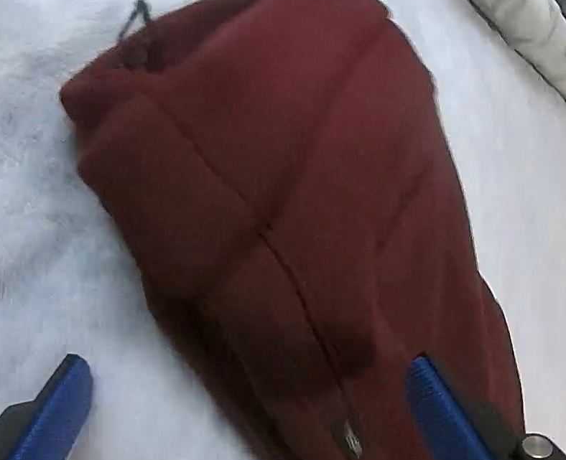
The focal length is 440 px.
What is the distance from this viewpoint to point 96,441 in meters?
0.117

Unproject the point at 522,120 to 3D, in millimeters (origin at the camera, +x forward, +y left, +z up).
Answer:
(590, -367, 165)

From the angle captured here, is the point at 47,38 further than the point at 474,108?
No

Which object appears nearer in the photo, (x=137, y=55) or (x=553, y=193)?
(x=137, y=55)

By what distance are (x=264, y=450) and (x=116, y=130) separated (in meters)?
0.127

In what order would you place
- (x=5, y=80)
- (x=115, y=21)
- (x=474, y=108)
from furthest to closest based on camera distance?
(x=474, y=108)
(x=115, y=21)
(x=5, y=80)

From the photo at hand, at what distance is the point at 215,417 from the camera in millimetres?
147

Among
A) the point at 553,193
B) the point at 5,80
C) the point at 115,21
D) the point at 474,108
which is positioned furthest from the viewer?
the point at 553,193

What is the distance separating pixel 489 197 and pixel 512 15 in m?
0.505

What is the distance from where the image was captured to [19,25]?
11.7 cm

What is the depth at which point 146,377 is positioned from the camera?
132 millimetres

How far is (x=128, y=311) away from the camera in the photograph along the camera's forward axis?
13.2 centimetres

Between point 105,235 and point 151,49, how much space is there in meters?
0.067

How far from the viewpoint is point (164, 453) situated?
0.131 meters

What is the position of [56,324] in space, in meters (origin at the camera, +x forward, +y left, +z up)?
(0.116, 0.066, -0.028)

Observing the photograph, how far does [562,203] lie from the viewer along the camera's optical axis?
0.698 m

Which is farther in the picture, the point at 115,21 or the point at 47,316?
the point at 115,21

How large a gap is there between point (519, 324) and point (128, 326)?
0.410 metres

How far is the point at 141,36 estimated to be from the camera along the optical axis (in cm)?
14.1

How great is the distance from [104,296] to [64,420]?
4.5cm

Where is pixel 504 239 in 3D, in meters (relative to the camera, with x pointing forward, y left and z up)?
(0.406, -0.223, -0.009)

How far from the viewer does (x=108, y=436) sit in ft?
0.393

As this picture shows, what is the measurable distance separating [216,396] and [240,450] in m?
0.026
